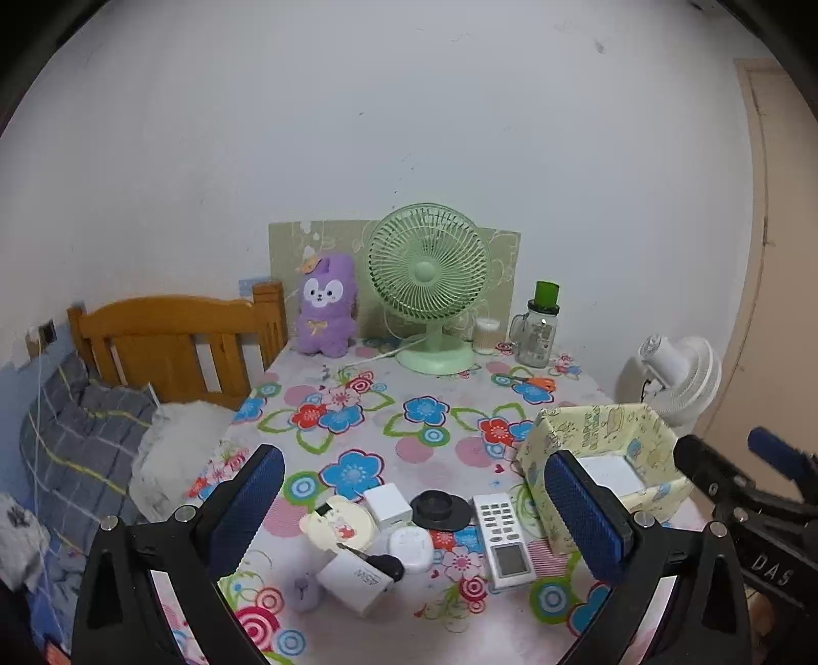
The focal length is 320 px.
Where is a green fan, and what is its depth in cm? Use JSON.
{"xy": [427, 259], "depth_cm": 48.6}
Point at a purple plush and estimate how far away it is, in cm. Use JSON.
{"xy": [325, 324], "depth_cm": 63.7}
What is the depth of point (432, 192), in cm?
62.8
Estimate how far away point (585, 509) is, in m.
0.075
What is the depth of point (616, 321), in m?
0.776
